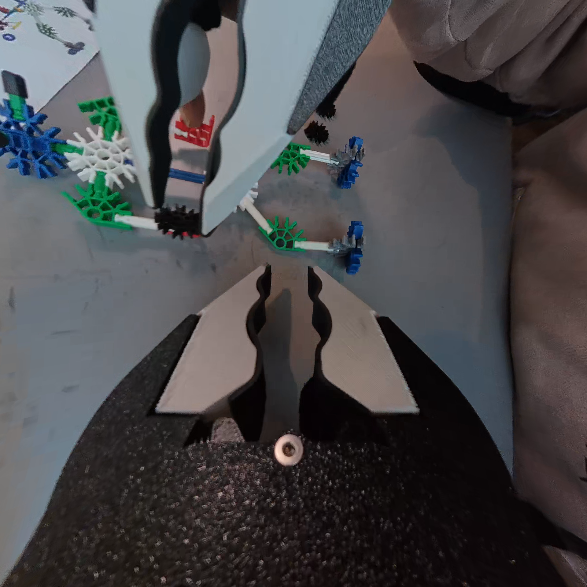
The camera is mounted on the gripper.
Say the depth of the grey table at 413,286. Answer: 211 millimeters
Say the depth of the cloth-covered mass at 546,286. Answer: 194 millimeters
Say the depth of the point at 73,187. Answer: 156 millimeters
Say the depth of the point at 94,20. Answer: 79 millimeters
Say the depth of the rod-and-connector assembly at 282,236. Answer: 178 millimeters
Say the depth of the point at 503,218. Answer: 271 millimeters
